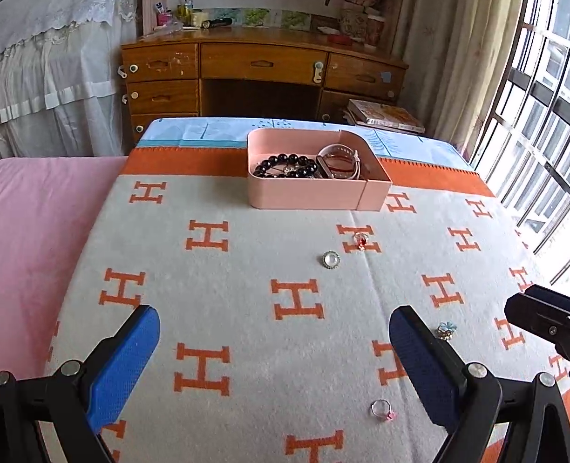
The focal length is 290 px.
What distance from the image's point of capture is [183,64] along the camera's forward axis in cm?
94.0

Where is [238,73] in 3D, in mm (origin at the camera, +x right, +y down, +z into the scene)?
(-177, -623, 997)

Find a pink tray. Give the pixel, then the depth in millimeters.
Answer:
(310, 196), 341 millimeters

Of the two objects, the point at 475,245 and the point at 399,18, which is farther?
the point at 399,18

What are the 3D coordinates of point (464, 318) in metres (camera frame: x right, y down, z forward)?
(0.202, 0.097, 0.267)

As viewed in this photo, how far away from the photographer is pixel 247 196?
1.184 ft

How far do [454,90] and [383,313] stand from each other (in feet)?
2.629

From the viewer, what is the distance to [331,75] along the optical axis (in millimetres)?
1007

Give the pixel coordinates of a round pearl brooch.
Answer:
(331, 259)

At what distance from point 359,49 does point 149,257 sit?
1187 millimetres

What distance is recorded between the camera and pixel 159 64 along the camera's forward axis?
927 mm

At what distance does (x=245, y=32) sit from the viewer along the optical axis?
104.9 centimetres

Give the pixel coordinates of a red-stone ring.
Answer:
(362, 241)

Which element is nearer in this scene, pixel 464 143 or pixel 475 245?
pixel 475 245

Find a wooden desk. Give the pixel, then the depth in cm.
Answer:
(264, 67), 98.3 cm

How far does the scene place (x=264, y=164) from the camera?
392 mm

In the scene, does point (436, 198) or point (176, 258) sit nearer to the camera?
point (176, 258)

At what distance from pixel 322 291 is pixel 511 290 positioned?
0.278 m

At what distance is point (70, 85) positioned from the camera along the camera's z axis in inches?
32.67

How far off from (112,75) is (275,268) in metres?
1.250

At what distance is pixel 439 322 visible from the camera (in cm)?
26.2

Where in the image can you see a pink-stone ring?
(383, 408)

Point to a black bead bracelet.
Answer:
[286, 165]
